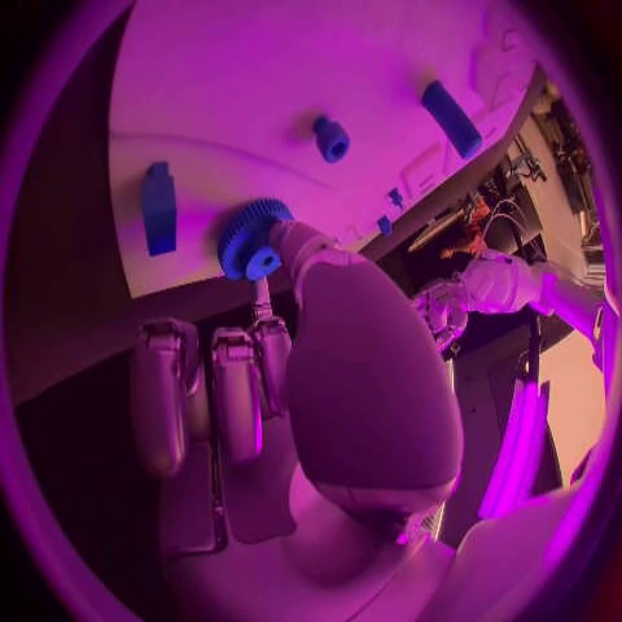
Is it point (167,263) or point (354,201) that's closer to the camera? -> Going with point (167,263).
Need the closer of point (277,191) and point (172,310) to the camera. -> Looks like point (277,191).
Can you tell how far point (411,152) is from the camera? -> Maybe 0.120 m.
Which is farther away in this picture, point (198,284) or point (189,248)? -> Point (198,284), I'd say.
